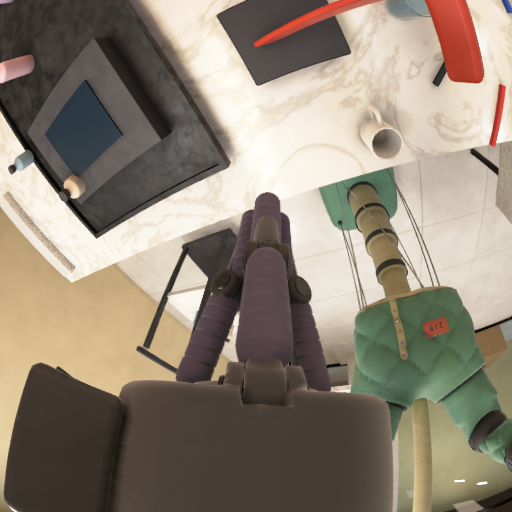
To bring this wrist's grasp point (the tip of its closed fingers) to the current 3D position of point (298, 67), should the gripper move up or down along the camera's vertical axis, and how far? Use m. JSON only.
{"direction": "up", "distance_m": 0.300}

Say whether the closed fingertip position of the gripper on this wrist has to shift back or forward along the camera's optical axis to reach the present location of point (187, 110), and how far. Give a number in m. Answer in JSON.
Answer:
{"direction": "forward", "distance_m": 0.280}

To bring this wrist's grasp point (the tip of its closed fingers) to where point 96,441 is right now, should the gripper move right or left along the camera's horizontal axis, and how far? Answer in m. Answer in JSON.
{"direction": "left", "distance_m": 0.035}

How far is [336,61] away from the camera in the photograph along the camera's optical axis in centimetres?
35.2

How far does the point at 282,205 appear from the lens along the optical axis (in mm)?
1581

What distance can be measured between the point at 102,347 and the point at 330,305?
89.51 inches

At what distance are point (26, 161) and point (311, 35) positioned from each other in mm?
807

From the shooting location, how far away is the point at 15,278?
4.089ft

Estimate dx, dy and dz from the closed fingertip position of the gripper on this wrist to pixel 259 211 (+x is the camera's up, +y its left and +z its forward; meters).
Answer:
(0.004, 0.004, -0.015)

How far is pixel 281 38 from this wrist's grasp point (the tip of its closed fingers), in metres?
0.374

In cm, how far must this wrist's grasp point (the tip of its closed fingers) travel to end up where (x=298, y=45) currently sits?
37.2

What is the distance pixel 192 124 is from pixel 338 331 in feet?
9.049

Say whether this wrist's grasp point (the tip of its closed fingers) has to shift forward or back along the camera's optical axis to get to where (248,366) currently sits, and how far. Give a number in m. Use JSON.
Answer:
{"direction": "back", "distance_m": 0.084}

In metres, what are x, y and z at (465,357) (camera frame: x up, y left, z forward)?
(-0.238, -0.491, 0.384)

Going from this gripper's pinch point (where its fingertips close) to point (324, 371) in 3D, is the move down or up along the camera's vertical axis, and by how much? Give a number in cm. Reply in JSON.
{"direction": "down", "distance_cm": 6.2}

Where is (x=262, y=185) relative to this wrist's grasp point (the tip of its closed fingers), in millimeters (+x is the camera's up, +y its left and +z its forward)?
(158, -11, 455)

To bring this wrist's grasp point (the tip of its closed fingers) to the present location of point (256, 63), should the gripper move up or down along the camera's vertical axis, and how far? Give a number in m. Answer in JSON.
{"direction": "up", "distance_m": 0.309}

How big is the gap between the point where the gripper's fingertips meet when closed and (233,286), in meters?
0.045

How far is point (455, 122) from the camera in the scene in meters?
0.371

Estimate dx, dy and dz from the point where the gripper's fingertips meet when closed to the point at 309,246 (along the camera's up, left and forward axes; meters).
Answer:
(0.055, -0.399, 1.676)
